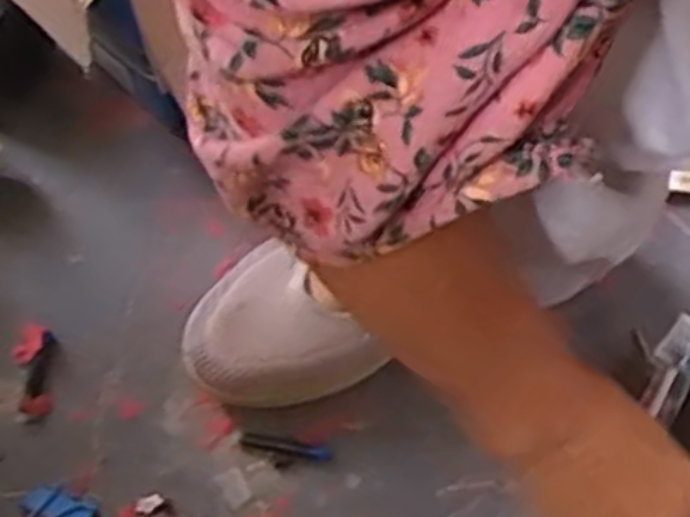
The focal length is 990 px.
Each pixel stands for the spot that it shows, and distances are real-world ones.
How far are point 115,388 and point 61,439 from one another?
1.45 inches

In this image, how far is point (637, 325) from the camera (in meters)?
0.558

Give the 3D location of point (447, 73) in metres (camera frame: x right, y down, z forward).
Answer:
(0.024, -0.042, 0.224)

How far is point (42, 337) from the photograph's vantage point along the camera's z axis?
55.2 cm

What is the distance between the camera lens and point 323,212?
0.904 feet

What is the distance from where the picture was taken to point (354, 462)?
0.521 m

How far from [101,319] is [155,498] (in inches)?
4.18

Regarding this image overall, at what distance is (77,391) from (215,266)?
0.326 feet

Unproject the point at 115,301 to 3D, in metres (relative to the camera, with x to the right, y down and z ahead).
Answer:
(-0.128, 0.023, 0.567)

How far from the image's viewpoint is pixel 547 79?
0.218 metres

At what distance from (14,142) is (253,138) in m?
0.364

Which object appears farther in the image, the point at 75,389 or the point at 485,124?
the point at 75,389

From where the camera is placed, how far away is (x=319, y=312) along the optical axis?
506 mm

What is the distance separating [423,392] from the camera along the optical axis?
53.1 cm

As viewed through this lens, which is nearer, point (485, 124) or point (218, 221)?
point (485, 124)

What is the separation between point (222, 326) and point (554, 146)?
11.80 inches

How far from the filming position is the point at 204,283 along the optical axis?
22.39 inches

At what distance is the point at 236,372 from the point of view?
518 mm

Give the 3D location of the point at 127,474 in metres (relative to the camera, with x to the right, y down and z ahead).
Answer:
(-0.111, 0.109, 0.522)

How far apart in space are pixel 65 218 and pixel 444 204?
376mm
